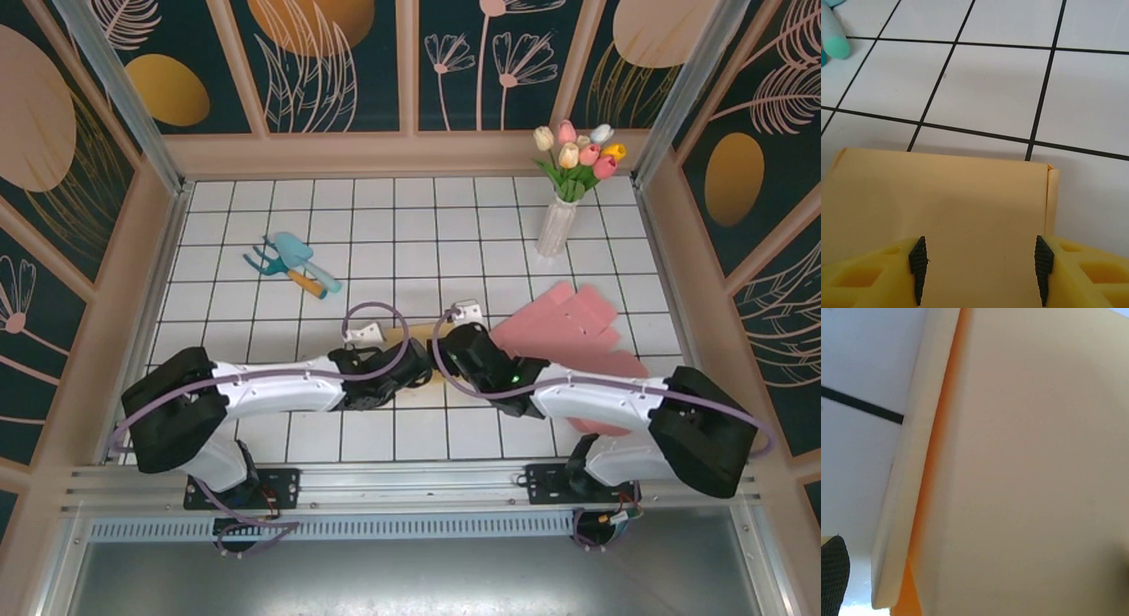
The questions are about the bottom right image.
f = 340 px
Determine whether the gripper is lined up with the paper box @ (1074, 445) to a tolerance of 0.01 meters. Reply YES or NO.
NO
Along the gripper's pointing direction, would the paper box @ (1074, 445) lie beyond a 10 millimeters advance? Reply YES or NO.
YES
